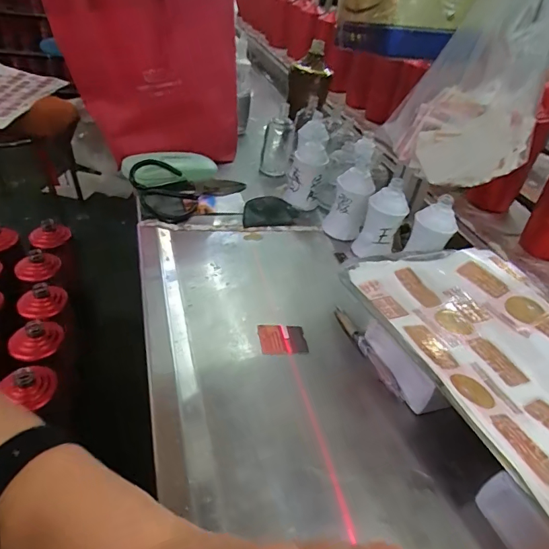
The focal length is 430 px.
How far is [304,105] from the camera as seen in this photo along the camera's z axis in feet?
2.65

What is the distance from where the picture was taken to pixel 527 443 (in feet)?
1.11

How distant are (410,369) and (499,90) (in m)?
0.32

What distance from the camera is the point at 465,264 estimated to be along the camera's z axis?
54.1 centimetres

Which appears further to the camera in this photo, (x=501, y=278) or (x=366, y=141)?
(x=366, y=141)

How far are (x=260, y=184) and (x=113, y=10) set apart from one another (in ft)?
1.15

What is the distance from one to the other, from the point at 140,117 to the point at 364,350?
1.670ft

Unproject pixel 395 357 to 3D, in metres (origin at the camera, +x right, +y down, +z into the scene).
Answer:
(0.124, 0.085, 0.438)

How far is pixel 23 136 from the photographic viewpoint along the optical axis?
122.7 centimetres

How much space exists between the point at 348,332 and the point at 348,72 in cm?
94.4

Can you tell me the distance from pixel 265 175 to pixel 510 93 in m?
0.42

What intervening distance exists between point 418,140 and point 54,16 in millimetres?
573

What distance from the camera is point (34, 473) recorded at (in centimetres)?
23.7

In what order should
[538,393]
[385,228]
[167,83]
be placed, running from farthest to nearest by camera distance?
[167,83], [385,228], [538,393]

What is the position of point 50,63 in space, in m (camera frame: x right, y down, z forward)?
(-0.985, -0.926, 1.889)

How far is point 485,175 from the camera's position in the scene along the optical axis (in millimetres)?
555

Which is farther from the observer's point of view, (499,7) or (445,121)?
(445,121)

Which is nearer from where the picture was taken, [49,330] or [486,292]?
[486,292]

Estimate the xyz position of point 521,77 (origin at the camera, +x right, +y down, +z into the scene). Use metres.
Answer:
(0.261, -0.209, 0.456)

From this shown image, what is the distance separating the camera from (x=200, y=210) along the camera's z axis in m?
0.64

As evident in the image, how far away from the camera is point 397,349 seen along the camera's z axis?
43.6 centimetres

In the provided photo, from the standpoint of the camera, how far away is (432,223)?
57.3 cm

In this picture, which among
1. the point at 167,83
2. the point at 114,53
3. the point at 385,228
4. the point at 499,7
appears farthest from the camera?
the point at 114,53
